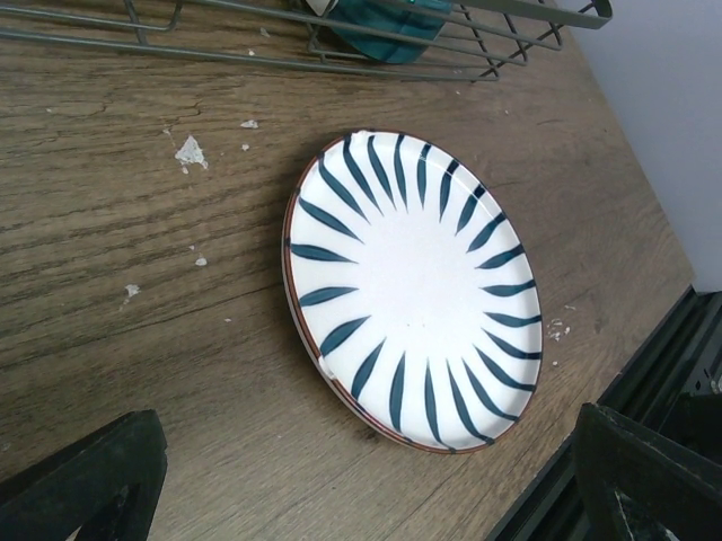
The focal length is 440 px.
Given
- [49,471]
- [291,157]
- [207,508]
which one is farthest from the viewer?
[291,157]

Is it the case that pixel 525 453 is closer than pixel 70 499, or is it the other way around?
pixel 70 499

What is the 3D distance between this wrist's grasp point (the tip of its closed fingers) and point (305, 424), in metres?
0.13

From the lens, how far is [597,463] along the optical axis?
0.09 m

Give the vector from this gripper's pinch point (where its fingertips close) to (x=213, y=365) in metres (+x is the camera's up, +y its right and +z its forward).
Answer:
(-0.006, -0.068, 0.101)

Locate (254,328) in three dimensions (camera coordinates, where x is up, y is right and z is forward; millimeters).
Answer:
(-26, -53, 212)

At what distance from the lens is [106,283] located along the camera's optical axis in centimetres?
18.2

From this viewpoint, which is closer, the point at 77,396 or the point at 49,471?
the point at 49,471

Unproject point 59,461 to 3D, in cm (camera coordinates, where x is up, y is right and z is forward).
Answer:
(-3.0, -4.8, 6.9)

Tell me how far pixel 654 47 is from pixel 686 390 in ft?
1.52

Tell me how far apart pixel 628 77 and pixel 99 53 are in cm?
68.1

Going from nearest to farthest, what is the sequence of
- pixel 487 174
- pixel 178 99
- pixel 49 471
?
1. pixel 49 471
2. pixel 178 99
3. pixel 487 174

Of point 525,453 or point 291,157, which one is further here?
point 525,453

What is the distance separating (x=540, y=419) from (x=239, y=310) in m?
0.23

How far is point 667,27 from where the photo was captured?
58.4 centimetres

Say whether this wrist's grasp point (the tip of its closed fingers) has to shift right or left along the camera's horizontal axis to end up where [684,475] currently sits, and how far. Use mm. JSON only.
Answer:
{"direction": "right", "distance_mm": 45}

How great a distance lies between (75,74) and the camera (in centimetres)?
20.2

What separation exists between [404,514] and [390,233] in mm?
157

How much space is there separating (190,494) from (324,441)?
0.06 m

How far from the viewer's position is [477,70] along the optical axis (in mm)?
427

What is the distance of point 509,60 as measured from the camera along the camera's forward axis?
43.2 centimetres

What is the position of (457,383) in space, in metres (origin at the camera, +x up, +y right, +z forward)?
(-0.065, 0.055, 0.264)

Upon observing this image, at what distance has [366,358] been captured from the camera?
0.762 feet

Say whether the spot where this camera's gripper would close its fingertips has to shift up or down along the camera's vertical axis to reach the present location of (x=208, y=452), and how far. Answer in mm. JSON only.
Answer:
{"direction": "down", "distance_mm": 40}

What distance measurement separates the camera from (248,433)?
0.20m

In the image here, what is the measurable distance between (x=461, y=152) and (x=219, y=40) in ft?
0.66

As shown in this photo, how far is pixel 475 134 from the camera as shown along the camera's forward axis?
386mm
